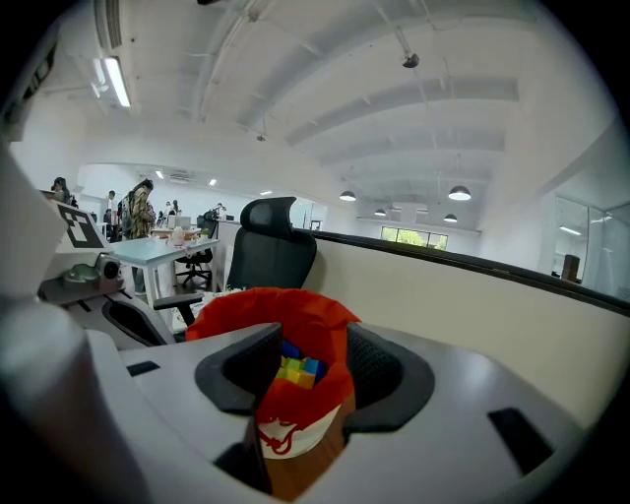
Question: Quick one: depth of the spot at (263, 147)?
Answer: 11.7ft

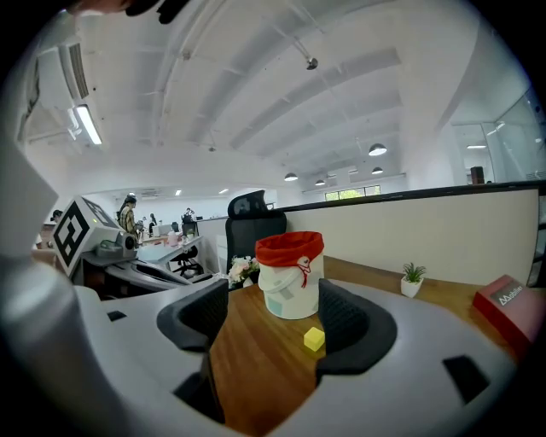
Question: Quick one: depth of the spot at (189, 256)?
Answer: 7.2ft

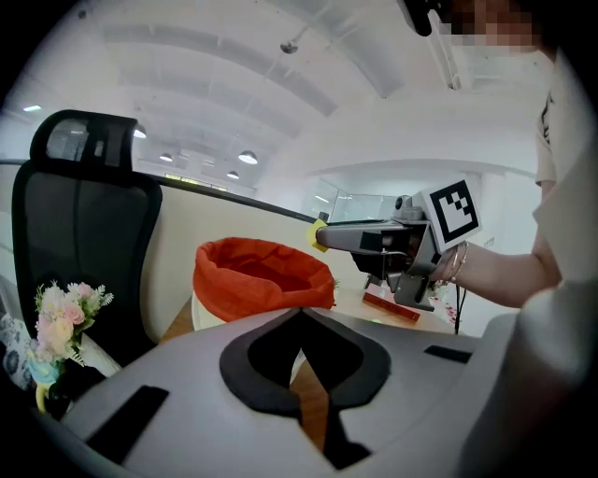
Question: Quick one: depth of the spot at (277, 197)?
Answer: 13.6ft

